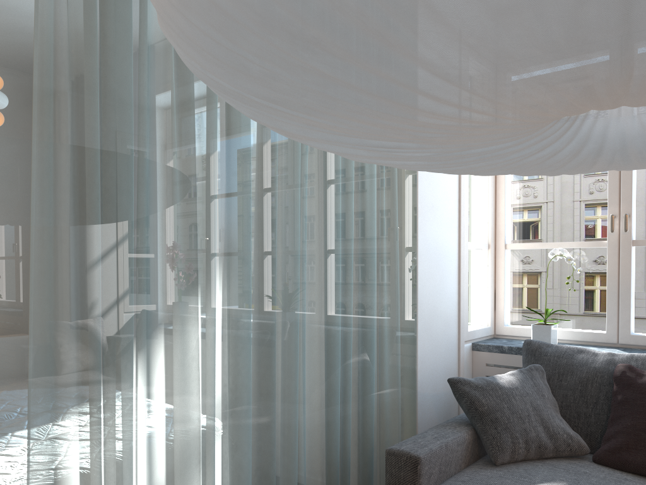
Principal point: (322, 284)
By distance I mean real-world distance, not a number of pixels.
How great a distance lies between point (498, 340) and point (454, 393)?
984 millimetres

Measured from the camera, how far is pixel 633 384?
231 centimetres

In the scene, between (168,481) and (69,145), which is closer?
(69,145)

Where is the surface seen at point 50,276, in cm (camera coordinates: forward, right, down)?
(135, -66, -2)

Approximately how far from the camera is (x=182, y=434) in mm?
1655

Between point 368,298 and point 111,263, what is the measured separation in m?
1.19

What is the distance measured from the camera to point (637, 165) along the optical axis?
1.14 metres

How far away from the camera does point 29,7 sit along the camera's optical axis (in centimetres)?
130

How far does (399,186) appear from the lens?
2.57m

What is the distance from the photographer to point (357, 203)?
2321 millimetres

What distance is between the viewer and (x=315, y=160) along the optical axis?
6.91 ft

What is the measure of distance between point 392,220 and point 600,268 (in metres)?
59.3

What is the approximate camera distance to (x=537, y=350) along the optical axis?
271cm

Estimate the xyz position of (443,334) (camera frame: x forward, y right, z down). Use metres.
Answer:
(2.94, 0.64, 0.26)

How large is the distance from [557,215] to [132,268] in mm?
62253

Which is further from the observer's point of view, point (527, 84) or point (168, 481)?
point (168, 481)

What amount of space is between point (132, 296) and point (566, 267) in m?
61.6

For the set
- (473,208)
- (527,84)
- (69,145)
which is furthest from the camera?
(473,208)

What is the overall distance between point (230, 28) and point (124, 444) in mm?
1196

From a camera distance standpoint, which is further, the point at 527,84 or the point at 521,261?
the point at 521,261

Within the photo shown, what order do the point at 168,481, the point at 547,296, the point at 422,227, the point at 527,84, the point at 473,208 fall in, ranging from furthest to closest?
the point at 547,296, the point at 473,208, the point at 422,227, the point at 168,481, the point at 527,84

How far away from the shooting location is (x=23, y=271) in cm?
130

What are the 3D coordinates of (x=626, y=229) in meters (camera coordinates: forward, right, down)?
(2.94, 1.60, -0.29)
